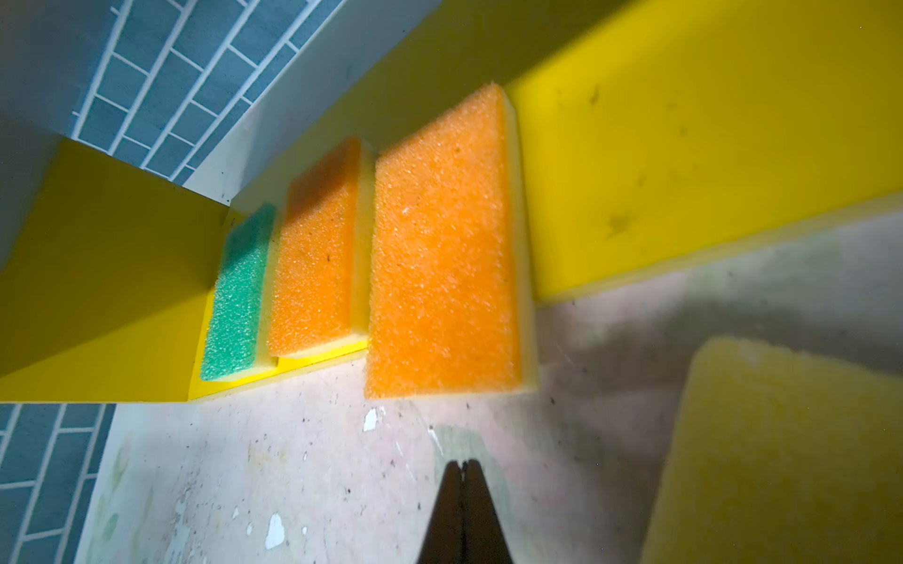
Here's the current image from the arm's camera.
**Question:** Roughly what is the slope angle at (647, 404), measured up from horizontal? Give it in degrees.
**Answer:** about 0°

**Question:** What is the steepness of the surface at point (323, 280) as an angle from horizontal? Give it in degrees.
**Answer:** about 1°

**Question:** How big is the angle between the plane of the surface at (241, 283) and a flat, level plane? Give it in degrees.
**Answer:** about 2°

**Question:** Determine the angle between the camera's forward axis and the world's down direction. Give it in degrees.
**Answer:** about 40°

